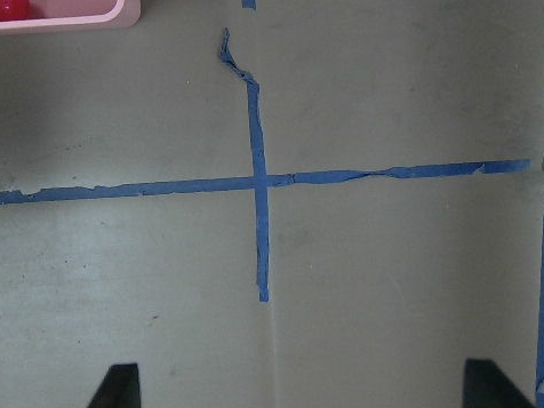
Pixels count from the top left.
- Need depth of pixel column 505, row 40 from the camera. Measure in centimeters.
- approximately 40.8 centimeters
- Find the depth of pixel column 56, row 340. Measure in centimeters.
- approximately 44.4 centimeters
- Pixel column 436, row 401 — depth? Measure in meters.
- approximately 0.474 meters
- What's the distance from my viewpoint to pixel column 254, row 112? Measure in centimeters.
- approximately 41.0 centimeters
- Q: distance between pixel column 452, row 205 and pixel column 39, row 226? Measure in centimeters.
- approximately 33.4 centimeters
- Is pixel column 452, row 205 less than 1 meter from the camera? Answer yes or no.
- yes
